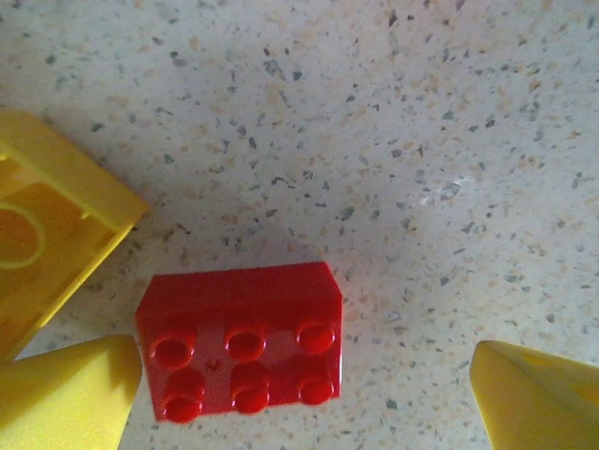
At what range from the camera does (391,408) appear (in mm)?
127

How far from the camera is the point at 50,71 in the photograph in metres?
0.079

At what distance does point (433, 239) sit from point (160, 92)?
0.083 meters

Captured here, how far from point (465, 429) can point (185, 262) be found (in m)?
0.121

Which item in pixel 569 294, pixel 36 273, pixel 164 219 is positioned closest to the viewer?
pixel 36 273

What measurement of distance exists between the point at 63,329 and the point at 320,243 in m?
0.075

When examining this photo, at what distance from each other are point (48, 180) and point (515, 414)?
10.1cm

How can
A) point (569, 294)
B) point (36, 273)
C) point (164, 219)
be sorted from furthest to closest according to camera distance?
point (569, 294)
point (164, 219)
point (36, 273)

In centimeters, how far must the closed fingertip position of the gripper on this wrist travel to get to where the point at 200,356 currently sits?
2.6

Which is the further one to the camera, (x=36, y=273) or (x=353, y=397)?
(x=353, y=397)

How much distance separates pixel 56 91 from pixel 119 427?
0.078 meters

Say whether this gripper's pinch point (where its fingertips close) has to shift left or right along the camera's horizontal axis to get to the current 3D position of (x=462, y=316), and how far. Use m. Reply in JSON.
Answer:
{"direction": "right", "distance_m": 0.052}

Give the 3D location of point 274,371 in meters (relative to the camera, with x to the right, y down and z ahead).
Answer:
(-0.006, 0.036, 0.088)

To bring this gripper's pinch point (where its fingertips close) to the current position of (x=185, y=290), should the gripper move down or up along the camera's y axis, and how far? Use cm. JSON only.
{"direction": "up", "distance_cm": 1.8}

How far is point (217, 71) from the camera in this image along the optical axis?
0.084m

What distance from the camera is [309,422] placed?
0.404 feet

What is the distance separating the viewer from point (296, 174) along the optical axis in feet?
0.310

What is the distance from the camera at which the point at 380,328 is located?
0.115 meters

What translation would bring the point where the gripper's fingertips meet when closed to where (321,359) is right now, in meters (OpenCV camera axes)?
(0.004, -0.001, -0.003)

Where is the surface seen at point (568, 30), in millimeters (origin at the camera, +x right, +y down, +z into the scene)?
(69, -50, 93)

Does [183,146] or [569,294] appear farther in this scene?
[569,294]

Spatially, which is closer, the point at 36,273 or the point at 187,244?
the point at 36,273

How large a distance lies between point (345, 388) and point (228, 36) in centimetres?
10.9

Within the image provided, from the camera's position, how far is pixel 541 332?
0.411 feet

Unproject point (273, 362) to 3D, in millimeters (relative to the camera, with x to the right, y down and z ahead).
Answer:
(-6, 33, 88)

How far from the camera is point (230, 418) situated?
0.117m

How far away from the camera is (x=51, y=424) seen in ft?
0.206
